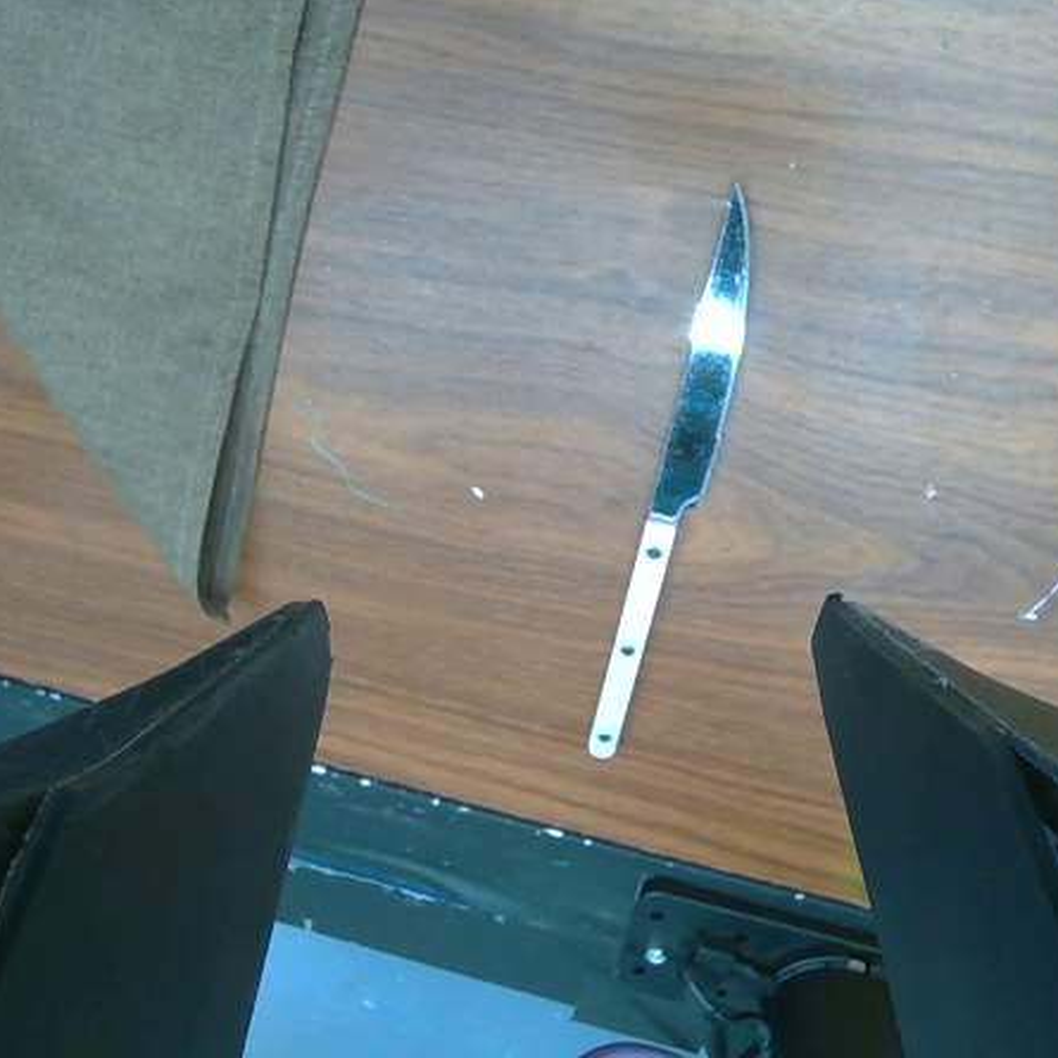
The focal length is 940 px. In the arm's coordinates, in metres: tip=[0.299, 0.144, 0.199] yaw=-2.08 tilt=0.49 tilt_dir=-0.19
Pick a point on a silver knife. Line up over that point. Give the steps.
Silver knife: at (719, 315)
Going straight down, the gripper lands at: (666, 336)
Gap right in the picture ≈ 0.018 m
Gap up in the picture ≈ 0.008 m
Picture right, in the arm's axes = (cos(yaw), sin(yaw)) = (cos(-2.08), sin(-2.08)) = (-0.487, -0.873)
Picture up, in the arm's axes = (-sin(yaw), cos(yaw)) = (0.873, -0.487)
Move = gap right × picture right + gap up × picture up = 0.018 × (-0.487, -0.873) + 0.008 × (0.873, -0.487) = (-0.002, -0.020) m
New position = tip + move = (0.299, 0.144) + (-0.002, -0.020) = (0.297, 0.124) m
Length of the move = √((-0.002)² + (-0.020)²) = 0.02010 m
Lined up already (within 0.02 m)? 0.02010 ≥ 0.02, so no
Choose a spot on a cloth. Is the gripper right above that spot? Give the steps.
Cloth: at (101, 96)
Going straight down, the gripper lands at: (666, 336)
Gap right in the picture ≈ -0.194 m
Gap up in the picture ≈ 0.077 m
Picture right, in the arm's axes = (cos(yaw), sin(yaw)) = (cos(-2.08), sin(-2.08)) = (-0.487, -0.873)
Picture up, in the arm's axes = (-sin(yaw), cos(yaw)) = (0.873, -0.487)
Move = gap right × picture right + gap up × picture up = -0.194 × (-0.487, -0.873) + 0.077 × (0.873, -0.487) = (0.162, 0.132) m
New position = tip + move = (0.299, 0.144) + (0.162, 0.132) = (0.461, 0.276) m
Length of the move = √(0.162² + 0.132²) = 0.209 m
Lined up (within 0.02 m)? 0.209 ≥ 0.02, so no
